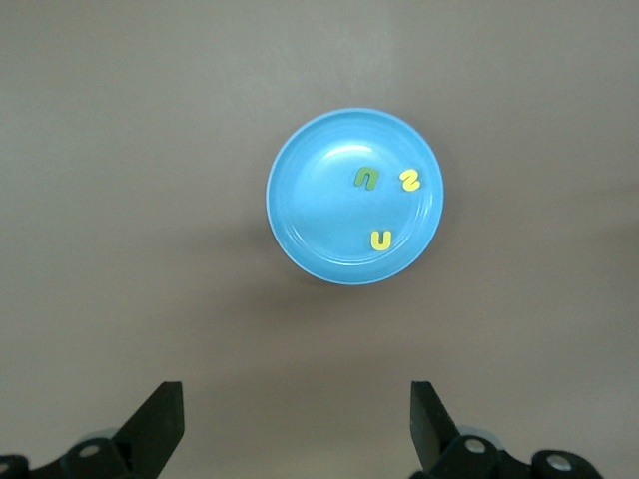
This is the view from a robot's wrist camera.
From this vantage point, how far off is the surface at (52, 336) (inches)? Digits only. 19.0
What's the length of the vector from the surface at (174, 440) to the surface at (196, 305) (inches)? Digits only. 13.9
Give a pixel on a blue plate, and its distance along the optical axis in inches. (311, 225), 17.8 in
